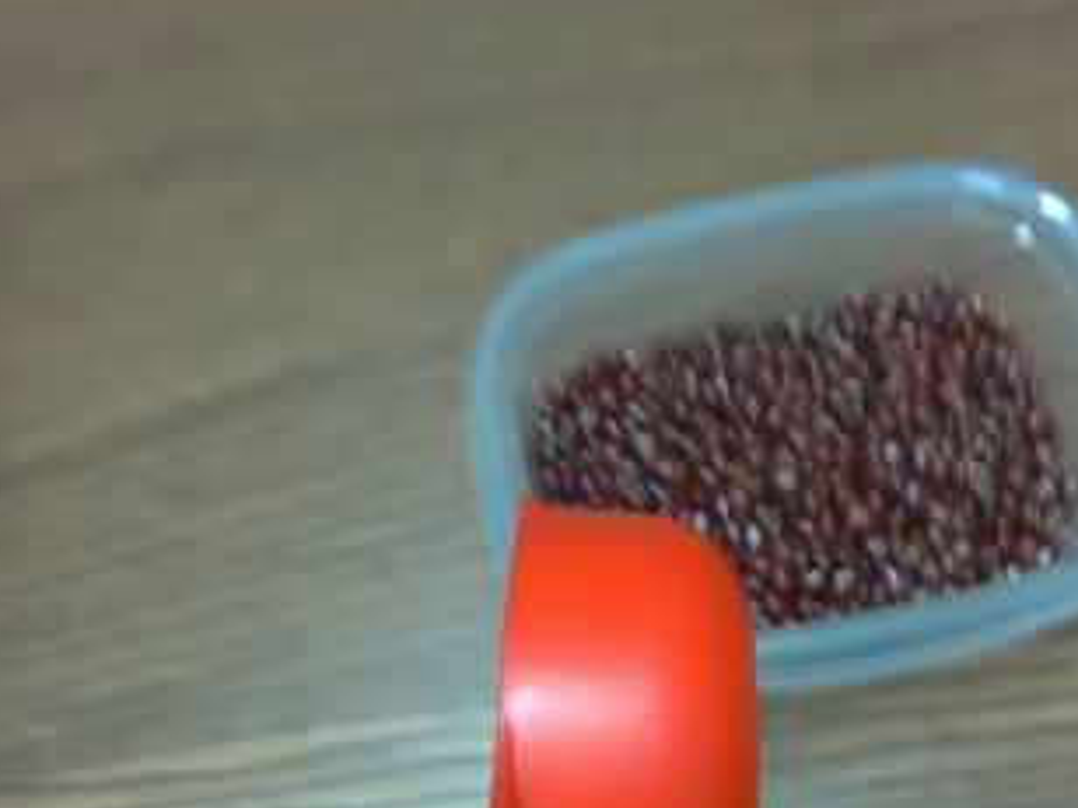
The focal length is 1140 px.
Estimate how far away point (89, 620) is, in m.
0.341
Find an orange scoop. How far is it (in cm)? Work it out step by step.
Location: (628, 641)
Edge pixels: (498, 738), (756, 761)
Apparent span = sqrt((756 - 498)^2 + (761 - 738)^2) = 259 px
True span ≈ 2.8 cm
Depth = focal length * true span / apparent span = 1140 * 2.8 / 259 = 12.3 cm
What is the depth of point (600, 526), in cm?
13.9
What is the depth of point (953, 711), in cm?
30.8
